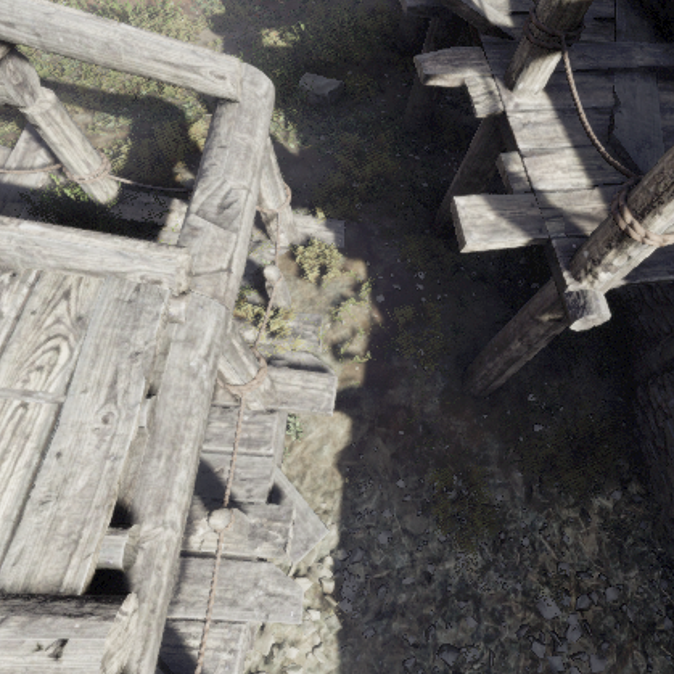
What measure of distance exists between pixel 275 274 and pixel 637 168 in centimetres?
390

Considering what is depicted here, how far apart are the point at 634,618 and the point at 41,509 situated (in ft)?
22.1

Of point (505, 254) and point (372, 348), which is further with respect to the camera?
point (505, 254)

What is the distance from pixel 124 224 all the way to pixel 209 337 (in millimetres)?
3845

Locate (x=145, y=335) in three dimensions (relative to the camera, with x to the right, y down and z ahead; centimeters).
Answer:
(-123, -2, 348)

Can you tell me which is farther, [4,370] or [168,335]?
[168,335]

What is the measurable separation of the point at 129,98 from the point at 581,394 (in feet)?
28.1

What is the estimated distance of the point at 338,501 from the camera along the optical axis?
6.49m

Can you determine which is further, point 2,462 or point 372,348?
point 372,348

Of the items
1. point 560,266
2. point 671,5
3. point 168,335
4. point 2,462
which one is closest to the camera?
point 2,462

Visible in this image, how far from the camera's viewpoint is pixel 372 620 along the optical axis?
6139 millimetres

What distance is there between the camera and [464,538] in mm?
6401

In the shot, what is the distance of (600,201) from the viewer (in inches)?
174

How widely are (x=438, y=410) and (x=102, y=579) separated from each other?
441 centimetres

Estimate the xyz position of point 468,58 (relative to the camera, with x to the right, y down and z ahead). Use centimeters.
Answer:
(142, -299, 528)

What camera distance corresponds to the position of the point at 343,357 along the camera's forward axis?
659 cm

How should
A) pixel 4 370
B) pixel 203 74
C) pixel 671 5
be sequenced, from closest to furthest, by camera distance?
pixel 4 370 < pixel 203 74 < pixel 671 5

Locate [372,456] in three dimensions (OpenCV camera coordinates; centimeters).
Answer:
(47, 149, 658)

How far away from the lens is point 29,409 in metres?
3.16

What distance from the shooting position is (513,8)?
5639mm

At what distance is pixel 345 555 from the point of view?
6282 mm

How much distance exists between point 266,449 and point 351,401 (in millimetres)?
1299

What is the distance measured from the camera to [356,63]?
959 centimetres
